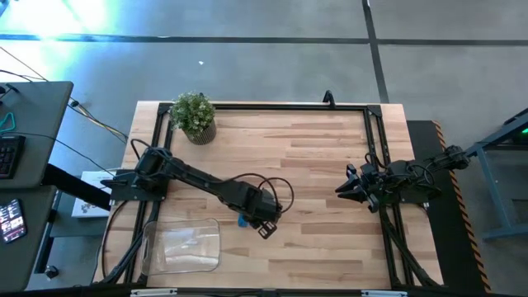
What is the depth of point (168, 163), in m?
0.657
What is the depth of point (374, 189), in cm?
83.5
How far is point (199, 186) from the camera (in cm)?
66.6
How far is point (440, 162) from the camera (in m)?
0.869
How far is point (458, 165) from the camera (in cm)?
91.0
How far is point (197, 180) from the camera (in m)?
0.667
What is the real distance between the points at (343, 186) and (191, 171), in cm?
48.6
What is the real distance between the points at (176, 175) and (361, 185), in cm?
57.0
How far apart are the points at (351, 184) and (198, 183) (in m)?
0.498
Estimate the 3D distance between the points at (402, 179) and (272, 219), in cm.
40.3
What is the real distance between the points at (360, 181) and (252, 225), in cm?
37.8
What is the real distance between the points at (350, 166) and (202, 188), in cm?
50.4
